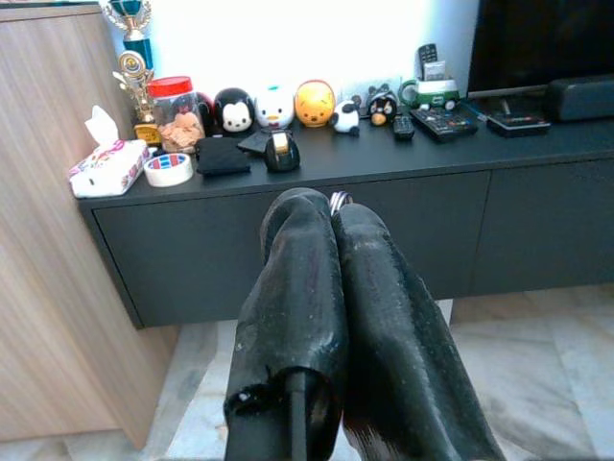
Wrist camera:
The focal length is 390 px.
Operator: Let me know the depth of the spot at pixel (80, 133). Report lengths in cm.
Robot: 78.1 centimetres from the camera.
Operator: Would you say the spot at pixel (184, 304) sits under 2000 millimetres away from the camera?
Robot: yes
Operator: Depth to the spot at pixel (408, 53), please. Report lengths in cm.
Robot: The depth is 101.4 centimetres.
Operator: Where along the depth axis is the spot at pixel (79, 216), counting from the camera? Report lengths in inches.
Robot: It's roughly 29.4 inches from the lens.
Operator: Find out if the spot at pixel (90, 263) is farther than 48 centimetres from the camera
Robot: yes
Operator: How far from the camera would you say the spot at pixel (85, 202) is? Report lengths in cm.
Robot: Around 73.4 centimetres.
